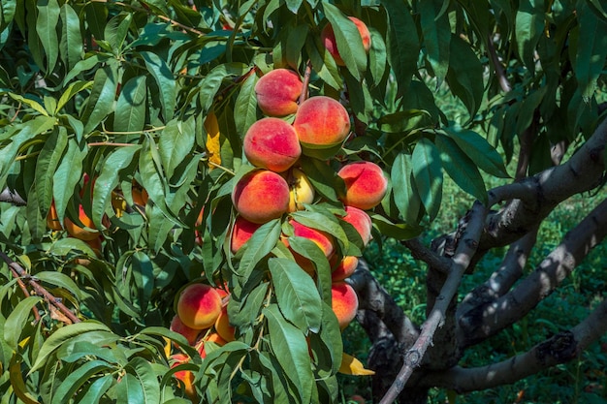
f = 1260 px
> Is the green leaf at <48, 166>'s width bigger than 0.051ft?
Yes.
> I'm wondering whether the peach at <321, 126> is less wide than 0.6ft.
Yes.
